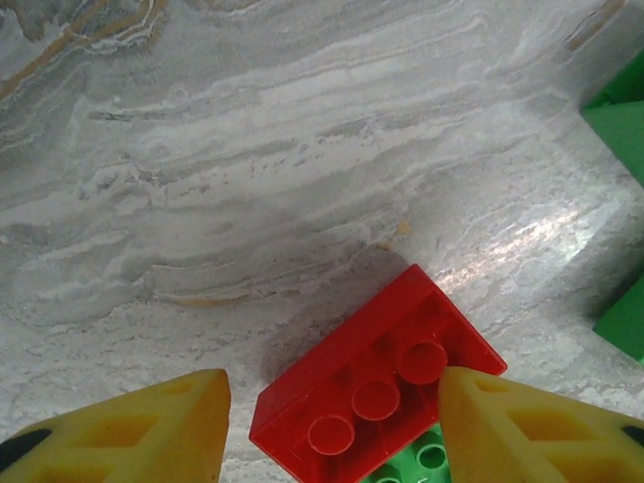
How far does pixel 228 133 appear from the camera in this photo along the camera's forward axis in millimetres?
108

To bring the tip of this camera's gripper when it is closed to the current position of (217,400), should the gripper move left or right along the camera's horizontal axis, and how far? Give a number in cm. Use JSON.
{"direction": "left", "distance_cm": 2.5}

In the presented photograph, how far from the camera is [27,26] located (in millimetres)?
100

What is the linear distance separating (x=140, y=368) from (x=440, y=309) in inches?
3.70

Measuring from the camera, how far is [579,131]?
111 mm

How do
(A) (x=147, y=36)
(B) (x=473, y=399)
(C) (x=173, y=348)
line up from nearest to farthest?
(B) (x=473, y=399) → (A) (x=147, y=36) → (C) (x=173, y=348)

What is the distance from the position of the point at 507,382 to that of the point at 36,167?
5.14 inches

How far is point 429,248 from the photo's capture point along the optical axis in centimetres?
11.8

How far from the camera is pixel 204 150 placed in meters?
0.11

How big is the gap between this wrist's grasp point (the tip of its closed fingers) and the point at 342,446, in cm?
2.5

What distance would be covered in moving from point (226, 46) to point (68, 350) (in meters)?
0.10

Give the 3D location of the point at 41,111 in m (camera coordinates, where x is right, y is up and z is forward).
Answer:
(-0.077, 0.035, 0.105)

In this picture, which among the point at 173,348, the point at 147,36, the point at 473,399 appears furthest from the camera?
the point at 173,348

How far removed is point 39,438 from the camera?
0.203 ft

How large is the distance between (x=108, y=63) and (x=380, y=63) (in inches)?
2.84

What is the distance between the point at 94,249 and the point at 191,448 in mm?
71

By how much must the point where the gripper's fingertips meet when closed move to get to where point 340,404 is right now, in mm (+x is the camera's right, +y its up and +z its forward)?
(2, -8, 13)

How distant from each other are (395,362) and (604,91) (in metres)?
0.09

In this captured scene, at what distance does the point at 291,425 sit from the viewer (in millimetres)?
106

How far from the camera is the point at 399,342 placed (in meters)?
0.10

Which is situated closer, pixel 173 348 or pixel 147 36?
pixel 147 36

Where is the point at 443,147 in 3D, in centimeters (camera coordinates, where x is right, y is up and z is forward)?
(3.3, 2.7, 11.1)

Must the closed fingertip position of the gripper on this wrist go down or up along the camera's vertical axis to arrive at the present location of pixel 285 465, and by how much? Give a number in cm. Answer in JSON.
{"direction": "down", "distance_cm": 2.5}

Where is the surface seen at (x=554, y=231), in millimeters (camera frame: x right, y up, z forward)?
(68, 3, 117)

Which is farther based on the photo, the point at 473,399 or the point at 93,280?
the point at 93,280

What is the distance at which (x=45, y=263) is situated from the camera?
0.378ft
